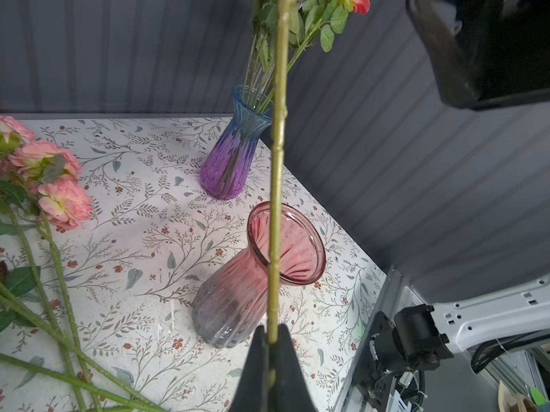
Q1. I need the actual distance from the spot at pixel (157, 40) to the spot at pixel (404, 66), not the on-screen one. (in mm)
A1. 597mm

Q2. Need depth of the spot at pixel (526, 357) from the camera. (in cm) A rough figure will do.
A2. 82cm

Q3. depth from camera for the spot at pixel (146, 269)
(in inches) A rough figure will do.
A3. 14in

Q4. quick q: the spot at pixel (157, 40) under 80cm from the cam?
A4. yes

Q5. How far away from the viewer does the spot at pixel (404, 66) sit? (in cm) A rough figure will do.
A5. 59cm

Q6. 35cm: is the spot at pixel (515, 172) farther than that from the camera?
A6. yes

